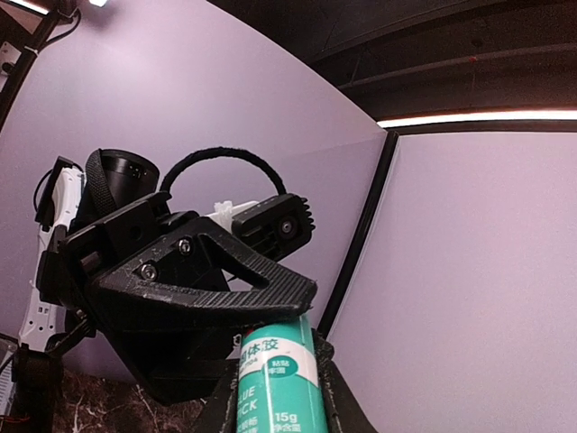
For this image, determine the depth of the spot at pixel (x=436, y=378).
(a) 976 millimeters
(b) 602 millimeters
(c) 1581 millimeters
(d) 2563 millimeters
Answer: b
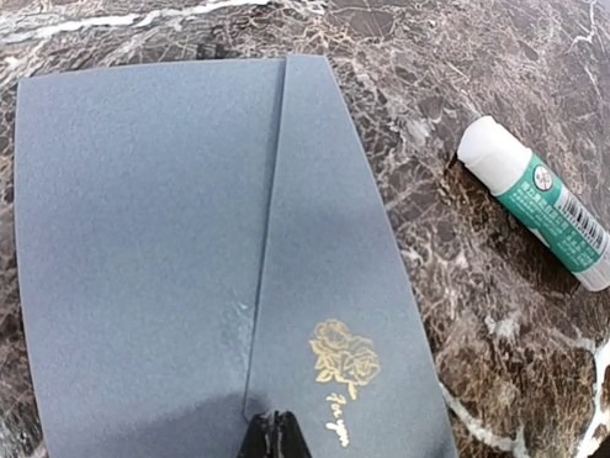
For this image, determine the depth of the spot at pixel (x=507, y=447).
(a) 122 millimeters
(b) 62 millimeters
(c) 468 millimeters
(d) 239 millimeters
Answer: a
